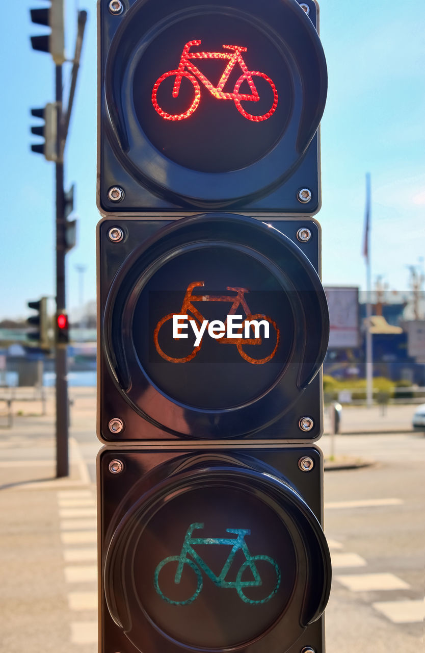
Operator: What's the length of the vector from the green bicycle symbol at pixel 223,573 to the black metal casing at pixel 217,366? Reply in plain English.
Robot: About 5.3 inches.
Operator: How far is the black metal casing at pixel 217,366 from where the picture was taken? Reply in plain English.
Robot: Estimated at 24.8 inches.
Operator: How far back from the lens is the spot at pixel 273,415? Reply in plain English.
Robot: Close to 24.8 inches.
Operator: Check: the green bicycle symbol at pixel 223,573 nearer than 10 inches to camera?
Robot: no
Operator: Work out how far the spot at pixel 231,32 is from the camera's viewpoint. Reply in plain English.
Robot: The depth is 24.9 inches.
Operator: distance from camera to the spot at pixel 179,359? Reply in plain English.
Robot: The camera is 24.6 inches from the spot at pixel 179,359.
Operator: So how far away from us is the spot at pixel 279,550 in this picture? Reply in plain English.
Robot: 24.7 inches or so.
